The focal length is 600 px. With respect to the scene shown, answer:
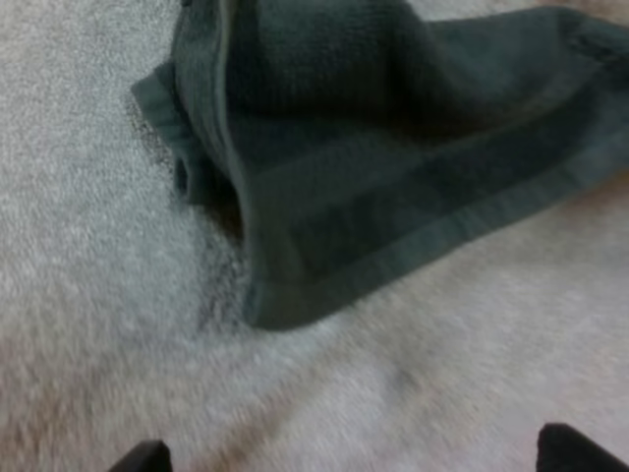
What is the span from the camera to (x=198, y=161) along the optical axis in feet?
0.715

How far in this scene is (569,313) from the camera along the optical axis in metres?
0.273

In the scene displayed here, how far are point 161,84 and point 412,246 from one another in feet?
0.419

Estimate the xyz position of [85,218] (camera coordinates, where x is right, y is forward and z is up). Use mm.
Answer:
(-85, 211, 9)

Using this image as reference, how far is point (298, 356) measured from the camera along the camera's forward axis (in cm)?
22.3

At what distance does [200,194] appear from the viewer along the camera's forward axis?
222 mm

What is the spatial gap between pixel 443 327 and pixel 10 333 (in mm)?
159

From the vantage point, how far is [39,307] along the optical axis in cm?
20.2

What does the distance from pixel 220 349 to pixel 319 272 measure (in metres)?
0.087

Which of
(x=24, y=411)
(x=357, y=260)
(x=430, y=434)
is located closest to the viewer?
(x=357, y=260)

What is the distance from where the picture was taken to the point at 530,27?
0.172 meters

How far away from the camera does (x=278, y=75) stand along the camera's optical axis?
0.140 meters

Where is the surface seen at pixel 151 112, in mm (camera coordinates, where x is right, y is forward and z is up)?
(-65, 223, 49)

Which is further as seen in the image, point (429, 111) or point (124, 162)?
point (124, 162)

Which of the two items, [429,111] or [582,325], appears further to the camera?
[582,325]

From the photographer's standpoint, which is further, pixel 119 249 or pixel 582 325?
pixel 582 325

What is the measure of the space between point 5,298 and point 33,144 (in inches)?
2.13

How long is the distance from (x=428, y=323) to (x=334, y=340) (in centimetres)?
4.1

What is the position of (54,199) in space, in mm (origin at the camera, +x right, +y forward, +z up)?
(-95, 209, 16)

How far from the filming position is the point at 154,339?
0.210 metres

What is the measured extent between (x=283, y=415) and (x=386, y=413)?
0.135ft

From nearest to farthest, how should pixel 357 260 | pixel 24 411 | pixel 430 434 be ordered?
1. pixel 357 260
2. pixel 24 411
3. pixel 430 434

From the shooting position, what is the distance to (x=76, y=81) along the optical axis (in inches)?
8.60
